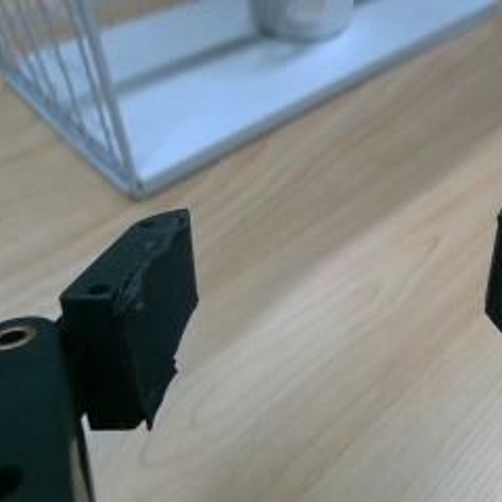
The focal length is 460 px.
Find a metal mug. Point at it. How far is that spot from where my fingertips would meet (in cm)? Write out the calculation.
Where the fingertips would meet: pixel (331, 231), depth ≈ 10.8 cm
Metal mug: pixel (325, 21), depth ≈ 33.7 cm
Ahead = object depth - fingertip depth = 33.7 - 10.8 = 22.9 cm
Right of the fingertips ≈ 0.5 cm
Down from the fingertips ≈ -16.6 cm
Distance = √(ahead² + right² + down²) = √(22.9² + 0.5² + (-16.6)²) = 28.3 cm
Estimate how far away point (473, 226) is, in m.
0.25
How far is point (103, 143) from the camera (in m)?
0.25
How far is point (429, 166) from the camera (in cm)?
28.3
